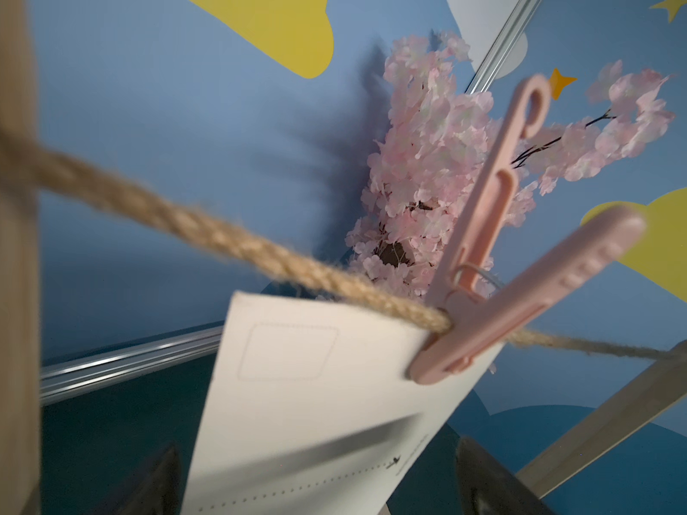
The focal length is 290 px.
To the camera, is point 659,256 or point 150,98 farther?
point 659,256

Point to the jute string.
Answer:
(223, 241)

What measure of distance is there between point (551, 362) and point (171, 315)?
79.0cm

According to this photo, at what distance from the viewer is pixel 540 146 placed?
1.509ft

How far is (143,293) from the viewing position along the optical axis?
0.390 meters

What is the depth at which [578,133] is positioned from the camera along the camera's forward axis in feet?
1.362

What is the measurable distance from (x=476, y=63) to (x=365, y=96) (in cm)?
41.0

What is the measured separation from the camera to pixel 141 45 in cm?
24.8

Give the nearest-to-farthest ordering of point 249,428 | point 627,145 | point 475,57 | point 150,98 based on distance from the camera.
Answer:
point 249,428 < point 150,98 < point 627,145 < point 475,57

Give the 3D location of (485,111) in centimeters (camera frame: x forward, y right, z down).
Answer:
(36.4, 16.4, -15.9)

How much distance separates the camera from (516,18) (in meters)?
0.718

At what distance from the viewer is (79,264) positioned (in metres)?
0.301

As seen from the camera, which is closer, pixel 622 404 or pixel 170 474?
pixel 170 474

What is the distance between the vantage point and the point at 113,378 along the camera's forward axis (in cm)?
35.6

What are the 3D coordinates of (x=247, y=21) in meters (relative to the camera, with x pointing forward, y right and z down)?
(0.306, -0.102, -0.230)

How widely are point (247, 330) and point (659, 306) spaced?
0.803 m

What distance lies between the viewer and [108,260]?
326 mm

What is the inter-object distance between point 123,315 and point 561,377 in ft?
2.819
